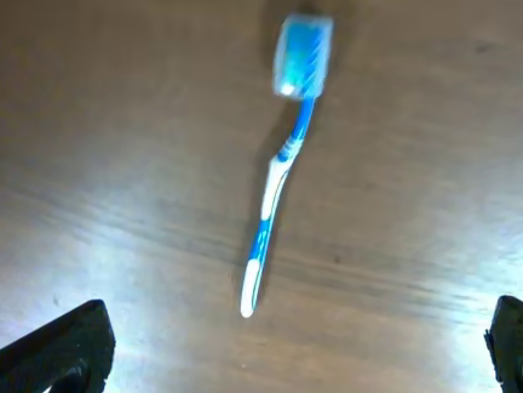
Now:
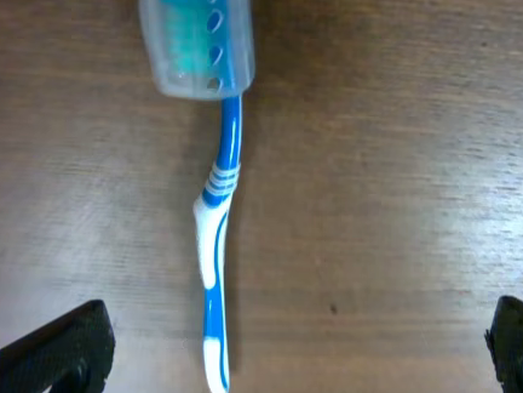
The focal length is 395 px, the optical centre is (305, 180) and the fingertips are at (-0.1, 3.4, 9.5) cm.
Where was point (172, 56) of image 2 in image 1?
[285, 73]
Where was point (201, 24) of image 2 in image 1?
[304, 60]
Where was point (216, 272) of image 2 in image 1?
[271, 208]
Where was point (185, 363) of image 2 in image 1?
[225, 285]
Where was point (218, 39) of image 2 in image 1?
[311, 69]
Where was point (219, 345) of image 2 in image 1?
[258, 267]
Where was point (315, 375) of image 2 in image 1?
[315, 315]
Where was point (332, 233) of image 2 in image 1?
[350, 200]
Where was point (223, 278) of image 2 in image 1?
[273, 216]
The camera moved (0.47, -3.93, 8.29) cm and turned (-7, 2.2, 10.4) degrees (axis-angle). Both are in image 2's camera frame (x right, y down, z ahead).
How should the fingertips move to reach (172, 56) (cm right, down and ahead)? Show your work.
Match in image 1: (285, 73)
Lens distortion: small
With the camera's turn undone = (285, 73) rotated by (7, -2.2, -10.4) degrees = (244, 26)
Parallax in x = 244 - 172 = 72 px
Pixels from centre = 244 - 305 = -61 px
Depth = (focal length · move right - pixels from centre · move ahead) / parallax = (395 · 0.47 - (-61) · 8.29) / 72 = (185.65 - (-505.69)) / 72 = 691.34 / 72 = 9.6 cm
Right of the camera = (x - centre x) · depth / focal length = (172 - 305) · 9.6 / 395 = -3.2 cm
Down from the camera = (y - centre y) · depth / focal length = (56 - 180) · 9.6 / 395 = -3.0 cm
From the fingertips = (right, down, depth) - fingertips = (-3.2, -3.0, 9.6) - (-0.1, 3.4, 9.5) = (-3.1, -6.4, 0.1) cm
Would the fingertips close on that exact spot? no
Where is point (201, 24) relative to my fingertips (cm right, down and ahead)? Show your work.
Match in image 1: (304, 60)
Lens distortion: small
With the camera's turn undone = (304, 60) rotated by (7, -2.2, -10.4) degrees = (261, 9)
Parallax in x = 261 - 201 = 60 px
Pixels from centre = 261 - 305 = -44 px
Depth = (focal length · move right - pixels from centre · move ahead) / parallax = (395 · 0.47 - (-44) · 8.29) / 60 = (185.65 - (-364.76)) / 60 = 550.41 / 60 = 9.2 cm
Right of the camera = (x - centre x) · depth / focal length = (201 - 305) · 9.2 / 395 = -2.4 cm
Down from the camera = (y - centre y) · depth / focal length = (24 - 180) · 9.2 / 395 = -3.6 cm
From the fingertips = (right, down, depth) - fingertips = (-2.4, -3.6, 9.2) - (-0.1, 3.4, 9.5) = (-2.3, -7.0, -0.3) cm
Would the fingertips close on that exact spot? no
